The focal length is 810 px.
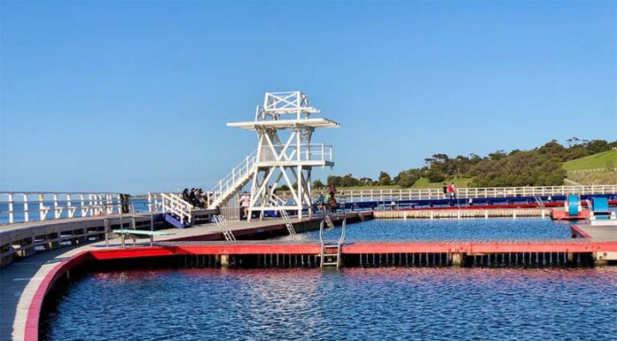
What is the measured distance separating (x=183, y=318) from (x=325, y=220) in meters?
30.8

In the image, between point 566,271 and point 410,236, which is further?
point 410,236

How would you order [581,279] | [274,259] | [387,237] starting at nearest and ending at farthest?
[581,279] < [274,259] < [387,237]

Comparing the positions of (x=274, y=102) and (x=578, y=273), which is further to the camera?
(x=274, y=102)

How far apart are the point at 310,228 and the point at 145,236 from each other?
54.9 feet

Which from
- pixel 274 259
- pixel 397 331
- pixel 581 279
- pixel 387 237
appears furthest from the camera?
pixel 387 237

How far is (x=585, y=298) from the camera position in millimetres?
20141

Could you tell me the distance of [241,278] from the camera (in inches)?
997

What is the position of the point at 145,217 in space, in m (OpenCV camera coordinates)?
(-7.44, 2.15, 37.00)

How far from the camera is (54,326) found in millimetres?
17703

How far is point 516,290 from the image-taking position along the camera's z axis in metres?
21.5

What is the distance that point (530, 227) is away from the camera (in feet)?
156

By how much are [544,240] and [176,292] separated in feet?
42.7

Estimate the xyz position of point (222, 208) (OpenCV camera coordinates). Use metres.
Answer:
(-4.89, 2.16, 45.75)

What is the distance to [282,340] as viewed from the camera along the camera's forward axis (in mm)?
16406

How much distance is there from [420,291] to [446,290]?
0.69m

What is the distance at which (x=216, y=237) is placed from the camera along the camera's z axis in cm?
3391

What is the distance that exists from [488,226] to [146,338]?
3648cm

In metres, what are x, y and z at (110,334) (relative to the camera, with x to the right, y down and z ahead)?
(-4.16, 3.44, 16.98)

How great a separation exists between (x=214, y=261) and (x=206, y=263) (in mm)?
295

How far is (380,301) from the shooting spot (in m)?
20.3

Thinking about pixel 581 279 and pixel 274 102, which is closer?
pixel 581 279

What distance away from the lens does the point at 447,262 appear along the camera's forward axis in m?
27.6
